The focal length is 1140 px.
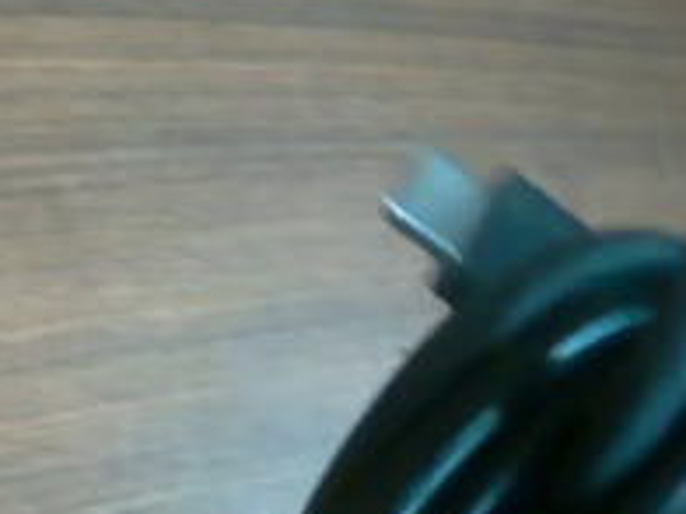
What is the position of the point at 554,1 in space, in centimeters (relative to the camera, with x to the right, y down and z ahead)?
(8.1, -9.9, 47.0)

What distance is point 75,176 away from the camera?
317 millimetres

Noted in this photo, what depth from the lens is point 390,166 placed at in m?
0.390

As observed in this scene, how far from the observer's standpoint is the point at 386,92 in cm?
39.9

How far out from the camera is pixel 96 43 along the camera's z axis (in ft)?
1.095

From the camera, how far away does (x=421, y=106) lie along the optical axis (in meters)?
0.408

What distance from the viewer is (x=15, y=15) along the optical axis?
12.60 inches

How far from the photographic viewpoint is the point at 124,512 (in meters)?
0.295

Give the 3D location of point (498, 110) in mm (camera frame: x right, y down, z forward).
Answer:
(55, -53, 431)

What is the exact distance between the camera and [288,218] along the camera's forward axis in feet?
1.174

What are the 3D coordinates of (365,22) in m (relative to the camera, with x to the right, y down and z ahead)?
(0.006, -0.080, 0.403)

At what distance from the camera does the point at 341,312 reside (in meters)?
0.359
